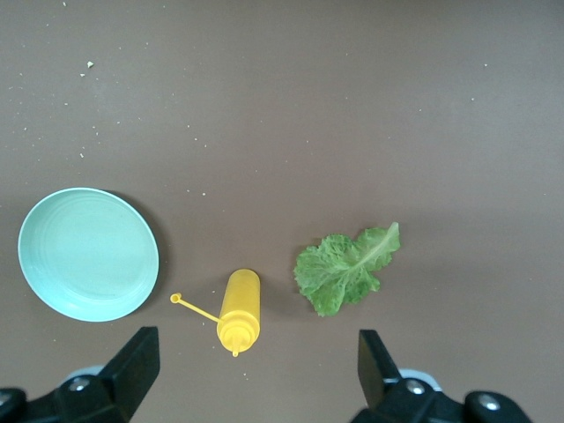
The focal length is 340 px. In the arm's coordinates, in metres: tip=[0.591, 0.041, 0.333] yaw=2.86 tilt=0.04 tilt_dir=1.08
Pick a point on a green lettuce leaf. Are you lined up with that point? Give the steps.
Green lettuce leaf: at (333, 270)
Going straight down, the gripper lands at: (276, 218)
Gap right in the picture ≈ 0.081 m
Gap up in the picture ≈ -0.076 m
Picture right, in the arm's axes = (cos(yaw), sin(yaw)) = (cos(2.86), sin(2.86)) = (-0.961, 0.278)
Picture up, in the arm's axes = (-sin(yaw), cos(yaw)) = (-0.278, -0.961)
Move = gap right * picture right + gap up * picture up = 0.081 * (-0.961, 0.278) + (-0.076) * (-0.278, -0.961) = (-0.057, 0.096) m
New position = tip + move = (0.591, 0.041) + (-0.057, 0.096) = (0.534, 0.137) m
Distance to move = sqrt((-0.057)^2 + 0.096^2) = 0.112 m
Lined up (within 0.02 m)? 0.112 >= 0.02, so no
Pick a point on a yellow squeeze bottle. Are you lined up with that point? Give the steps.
Yellow squeeze bottle: at (240, 316)
Going straight down, the gripper lands at: (276, 218)
Gap right in the picture ≈ -0.038 m
Gap up in the picture ≈ -0.086 m
Picture right, in the arm's axes = (cos(yaw), sin(yaw)) = (cos(2.86), sin(2.86)) = (-0.961, 0.278)
Picture up, in the arm's axes = (-sin(yaw), cos(yaw)) = (-0.278, -0.961)
Move = gap right * picture right + gap up * picture up = -0.038 * (-0.961, 0.278) + (-0.086) * (-0.278, -0.961) = (0.060, 0.072) m
New position = tip + move = (0.591, 0.041) + (0.060, 0.072) = (0.651, 0.113) m
Distance to move = sqrt(0.060^2 + 0.072^2) = 0.094 m
Lined up (within 0.02 m)? 0.094 >= 0.02, so no
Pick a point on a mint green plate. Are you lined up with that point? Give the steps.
Mint green plate: at (89, 253)
Going straight down, the gripper lands at: (276, 218)
Gap right in the picture ≈ -0.277 m
Gap up in the picture ≈ -0.049 m
Picture right, in the arm's axes = (cos(yaw), sin(yaw)) = (cos(2.86), sin(2.86)) = (-0.961, 0.278)
Picture up, in the arm's axes = (-sin(yaw), cos(yaw)) = (-0.278, -0.961)
Move = gap right * picture right + gap up * picture up = -0.277 * (-0.961, 0.278) + (-0.049) * (-0.278, -0.961) = (0.280, -0.030) m
New position = tip + move = (0.591, 0.041) + (0.280, -0.030) = (0.871, 0.011) m
Distance to move = sqrt(0.280^2 + (-0.030)^2) = 0.282 m
Lined up (within 0.02 m)? 0.282 >= 0.02, so no
